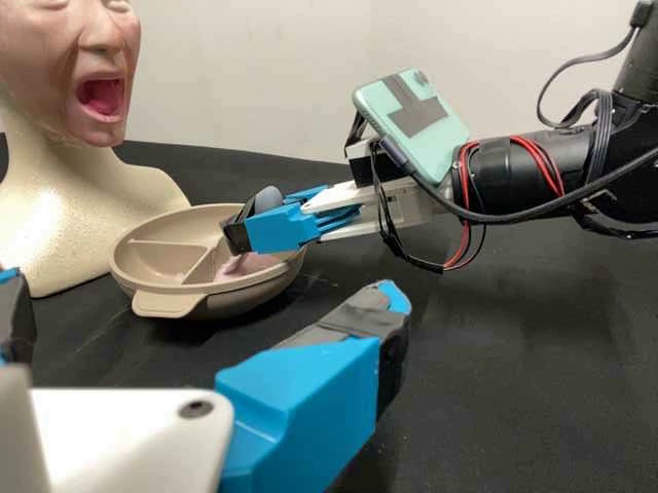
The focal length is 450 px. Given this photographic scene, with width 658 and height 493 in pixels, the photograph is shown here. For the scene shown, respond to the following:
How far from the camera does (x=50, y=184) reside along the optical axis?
0.460 meters

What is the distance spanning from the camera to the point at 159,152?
2.754 feet

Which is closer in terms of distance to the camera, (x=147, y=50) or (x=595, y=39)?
(x=595, y=39)

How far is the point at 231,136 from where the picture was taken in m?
0.869

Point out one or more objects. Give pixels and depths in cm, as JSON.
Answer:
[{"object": "spoon", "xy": [265, 198], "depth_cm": 36.4}]

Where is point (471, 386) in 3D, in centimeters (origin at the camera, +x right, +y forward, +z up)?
(10.1, 32.1, -10.0)

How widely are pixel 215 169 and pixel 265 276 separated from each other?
425 mm

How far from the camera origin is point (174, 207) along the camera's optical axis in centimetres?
55.6

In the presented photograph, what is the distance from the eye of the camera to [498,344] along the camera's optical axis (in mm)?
357

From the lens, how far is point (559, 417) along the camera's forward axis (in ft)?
0.975

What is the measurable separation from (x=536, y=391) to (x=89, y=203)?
450mm

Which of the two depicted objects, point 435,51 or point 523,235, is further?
point 435,51

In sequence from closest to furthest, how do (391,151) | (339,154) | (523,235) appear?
(391,151)
(523,235)
(339,154)

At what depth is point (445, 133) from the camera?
0.319 metres

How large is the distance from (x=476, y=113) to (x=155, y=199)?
48.0cm

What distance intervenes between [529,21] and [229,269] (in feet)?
1.746

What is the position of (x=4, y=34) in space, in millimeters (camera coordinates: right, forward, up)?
(-244, 339, 160)

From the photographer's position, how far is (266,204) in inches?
14.28
